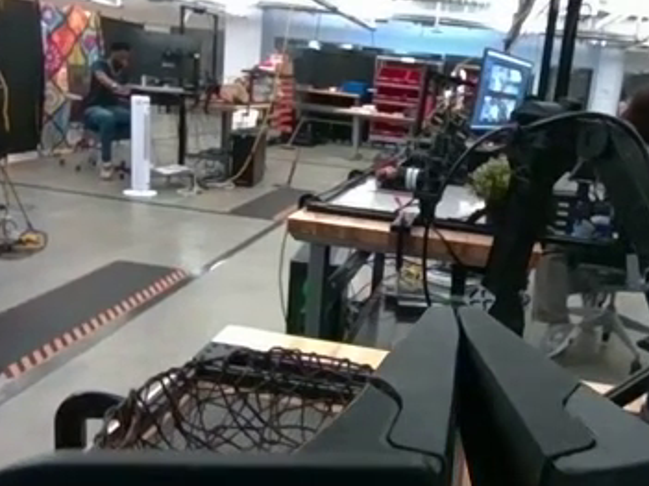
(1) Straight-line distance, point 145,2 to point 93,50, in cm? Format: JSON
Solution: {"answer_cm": 66.1}
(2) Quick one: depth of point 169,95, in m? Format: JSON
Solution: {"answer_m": 5.702}
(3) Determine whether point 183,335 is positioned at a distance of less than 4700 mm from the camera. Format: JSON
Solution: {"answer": true}
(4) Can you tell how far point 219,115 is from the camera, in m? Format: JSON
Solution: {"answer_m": 6.014}
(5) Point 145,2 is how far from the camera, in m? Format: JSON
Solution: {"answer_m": 5.891}
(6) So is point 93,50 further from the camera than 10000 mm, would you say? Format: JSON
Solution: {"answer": false}
